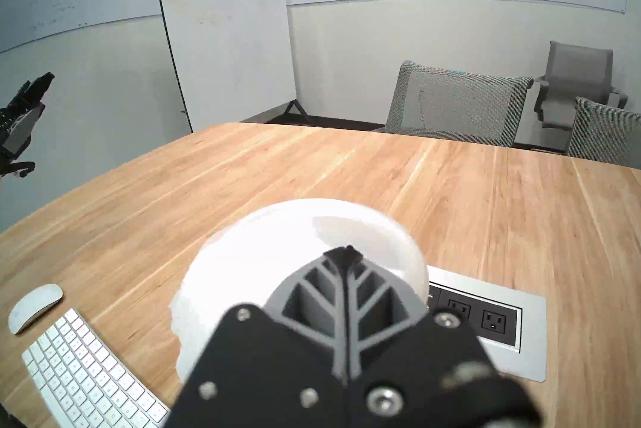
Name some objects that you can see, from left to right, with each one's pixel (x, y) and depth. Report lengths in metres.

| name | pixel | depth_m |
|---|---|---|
| gray mesh chair | [427, 101] | 0.963 |
| gray mesh chair | [572, 71] | 1.768 |

